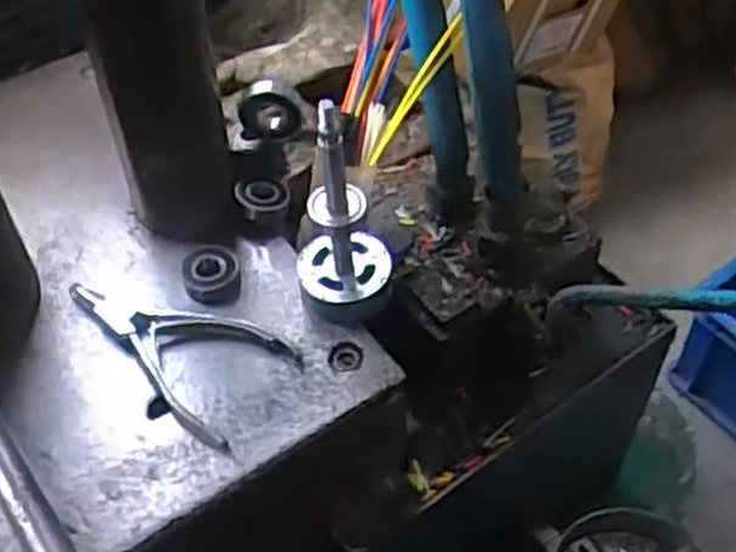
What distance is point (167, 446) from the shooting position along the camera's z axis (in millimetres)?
472

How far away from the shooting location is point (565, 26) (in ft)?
3.404

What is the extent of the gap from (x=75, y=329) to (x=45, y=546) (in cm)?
14.0

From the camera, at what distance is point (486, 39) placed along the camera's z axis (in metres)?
0.529

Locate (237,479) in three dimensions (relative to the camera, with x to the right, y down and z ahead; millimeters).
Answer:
(-65, 103, 460)

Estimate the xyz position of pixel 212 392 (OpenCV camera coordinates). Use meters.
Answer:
(-0.083, 0.063, 0.490)

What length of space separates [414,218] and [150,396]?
0.880 feet

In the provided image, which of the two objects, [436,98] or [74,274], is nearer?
[74,274]

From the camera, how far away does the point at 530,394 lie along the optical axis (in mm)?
707

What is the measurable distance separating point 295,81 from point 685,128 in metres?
0.728

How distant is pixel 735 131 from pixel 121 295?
1046 mm

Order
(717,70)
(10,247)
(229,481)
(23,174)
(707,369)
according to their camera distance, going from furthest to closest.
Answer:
(717,70) > (707,369) > (23,174) > (10,247) > (229,481)

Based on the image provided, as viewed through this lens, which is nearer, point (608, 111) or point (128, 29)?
point (128, 29)

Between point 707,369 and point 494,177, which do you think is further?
point 707,369

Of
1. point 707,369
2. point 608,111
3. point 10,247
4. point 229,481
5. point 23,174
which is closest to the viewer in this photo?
point 229,481

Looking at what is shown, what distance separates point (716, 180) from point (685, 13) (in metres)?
0.263

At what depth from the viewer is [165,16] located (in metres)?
0.466

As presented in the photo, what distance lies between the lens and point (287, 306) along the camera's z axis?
0.535 metres

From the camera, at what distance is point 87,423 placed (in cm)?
48.1

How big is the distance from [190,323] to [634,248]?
35.63 inches

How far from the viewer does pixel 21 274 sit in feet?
1.721

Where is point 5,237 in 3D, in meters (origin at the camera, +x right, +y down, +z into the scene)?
(-0.201, -0.021, 0.510)

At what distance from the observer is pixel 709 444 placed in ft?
3.145
